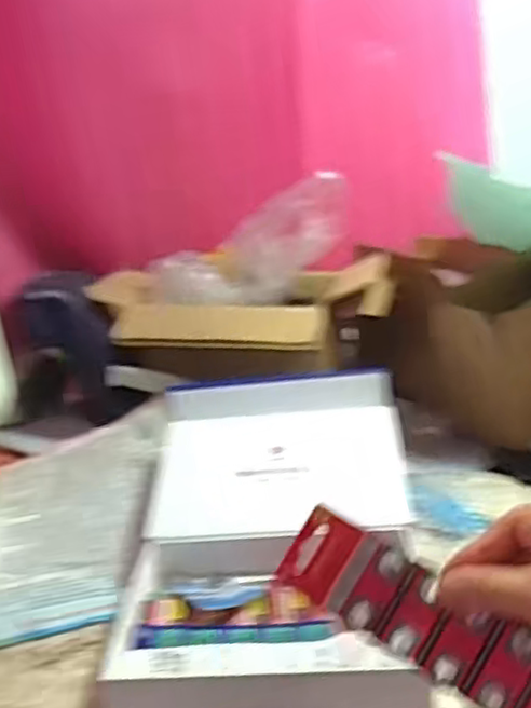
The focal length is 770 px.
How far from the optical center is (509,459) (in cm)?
71.8

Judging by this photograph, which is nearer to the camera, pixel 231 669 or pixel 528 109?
pixel 231 669

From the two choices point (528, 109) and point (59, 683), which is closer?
point (59, 683)

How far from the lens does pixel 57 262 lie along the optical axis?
977 mm

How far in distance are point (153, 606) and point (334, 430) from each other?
0.738 ft

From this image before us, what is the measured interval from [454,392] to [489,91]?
0.35m

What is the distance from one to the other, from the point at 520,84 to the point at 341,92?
191mm

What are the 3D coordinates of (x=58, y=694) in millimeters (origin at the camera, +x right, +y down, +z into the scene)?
(-138, 227, 491)

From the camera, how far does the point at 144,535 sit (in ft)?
1.98

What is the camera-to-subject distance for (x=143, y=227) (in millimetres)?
955

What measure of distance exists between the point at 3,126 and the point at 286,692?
2.345ft

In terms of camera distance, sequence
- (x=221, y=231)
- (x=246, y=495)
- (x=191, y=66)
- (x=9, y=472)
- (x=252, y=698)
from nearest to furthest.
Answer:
(x=252, y=698), (x=246, y=495), (x=9, y=472), (x=191, y=66), (x=221, y=231)

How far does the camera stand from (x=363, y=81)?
2.882 feet

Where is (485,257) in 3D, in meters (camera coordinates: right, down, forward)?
(0.235, -0.102, 0.838)

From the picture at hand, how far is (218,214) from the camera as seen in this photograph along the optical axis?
0.93 m

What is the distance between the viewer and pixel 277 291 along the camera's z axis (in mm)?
802

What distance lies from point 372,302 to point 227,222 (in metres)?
0.24

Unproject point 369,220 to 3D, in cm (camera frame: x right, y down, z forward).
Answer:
(12.1, -15.5, 91.3)

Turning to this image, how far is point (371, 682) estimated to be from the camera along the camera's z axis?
0.47 meters

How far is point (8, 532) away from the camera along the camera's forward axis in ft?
2.24

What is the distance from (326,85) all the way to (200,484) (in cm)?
47.6

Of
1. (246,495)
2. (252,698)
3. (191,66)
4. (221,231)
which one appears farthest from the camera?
(221,231)

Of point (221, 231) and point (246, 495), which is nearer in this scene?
point (246, 495)
